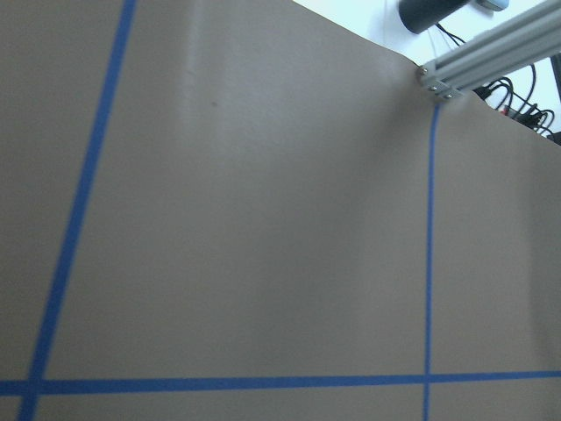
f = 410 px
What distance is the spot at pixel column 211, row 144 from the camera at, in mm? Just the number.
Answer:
350
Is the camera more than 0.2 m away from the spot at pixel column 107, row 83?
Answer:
yes
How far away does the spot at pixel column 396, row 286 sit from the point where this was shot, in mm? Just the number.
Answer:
464
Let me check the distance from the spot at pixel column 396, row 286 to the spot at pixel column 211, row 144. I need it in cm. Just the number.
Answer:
26.5
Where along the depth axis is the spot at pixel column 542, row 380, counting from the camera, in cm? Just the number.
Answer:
60.8
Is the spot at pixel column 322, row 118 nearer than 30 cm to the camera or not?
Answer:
no
